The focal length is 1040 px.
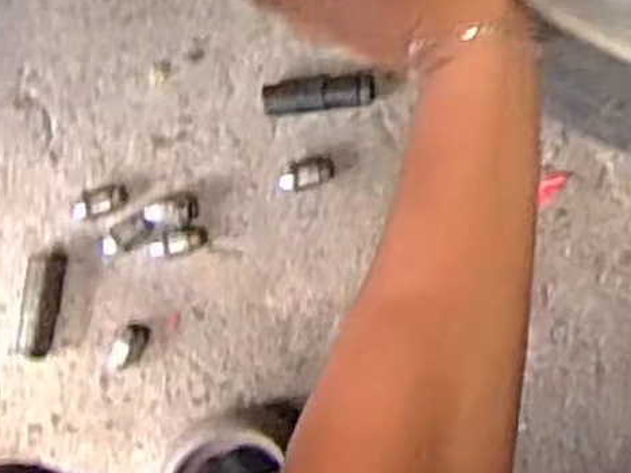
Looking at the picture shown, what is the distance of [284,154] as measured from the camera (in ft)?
2.473

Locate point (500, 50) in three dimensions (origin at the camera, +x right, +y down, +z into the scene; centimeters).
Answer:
(7.8, -7.9, 43.9)

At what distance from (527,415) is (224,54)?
338mm

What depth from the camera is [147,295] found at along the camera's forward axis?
0.773m

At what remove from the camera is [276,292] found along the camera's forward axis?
0.765m

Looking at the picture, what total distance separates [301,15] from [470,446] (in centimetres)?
22.6

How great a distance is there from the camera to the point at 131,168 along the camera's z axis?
2.542ft

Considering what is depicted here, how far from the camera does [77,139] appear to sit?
2.552ft

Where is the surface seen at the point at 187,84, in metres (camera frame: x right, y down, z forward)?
(-0.094, -0.112, 0.763)

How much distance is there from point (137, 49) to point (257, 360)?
0.245 meters

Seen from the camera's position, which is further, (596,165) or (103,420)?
(103,420)

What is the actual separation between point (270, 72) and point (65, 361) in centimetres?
26.5

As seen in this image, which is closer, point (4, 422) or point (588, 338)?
point (588, 338)

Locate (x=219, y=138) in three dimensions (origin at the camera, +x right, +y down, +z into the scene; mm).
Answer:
(-70, -72, 763)

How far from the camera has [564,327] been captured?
0.729m

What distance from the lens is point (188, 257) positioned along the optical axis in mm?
762

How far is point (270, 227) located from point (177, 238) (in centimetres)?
6.8

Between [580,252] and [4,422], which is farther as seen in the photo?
[4,422]

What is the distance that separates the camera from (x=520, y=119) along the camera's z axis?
44.4 cm

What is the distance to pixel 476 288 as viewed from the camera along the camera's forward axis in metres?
0.422

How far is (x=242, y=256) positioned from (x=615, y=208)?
26.6cm
